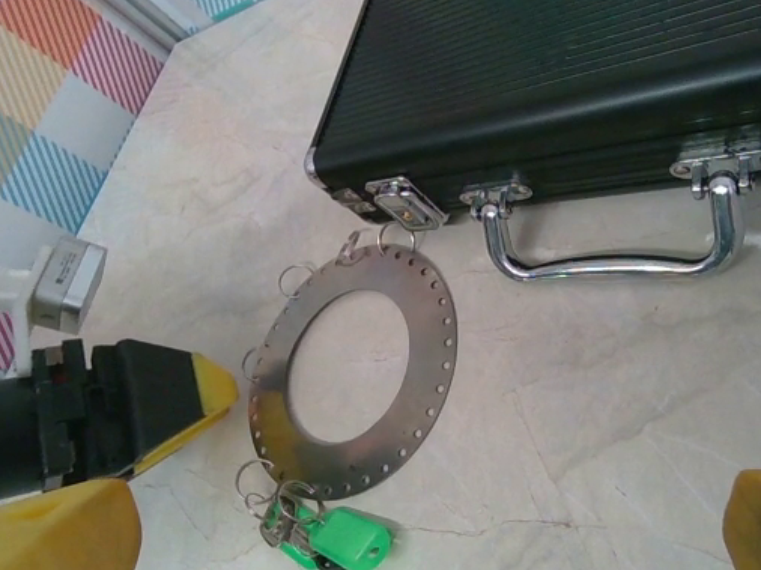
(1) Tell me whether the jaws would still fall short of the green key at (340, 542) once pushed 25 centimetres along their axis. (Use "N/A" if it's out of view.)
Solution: No
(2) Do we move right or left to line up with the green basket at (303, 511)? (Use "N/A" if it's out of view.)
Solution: N/A
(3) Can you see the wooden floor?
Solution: No
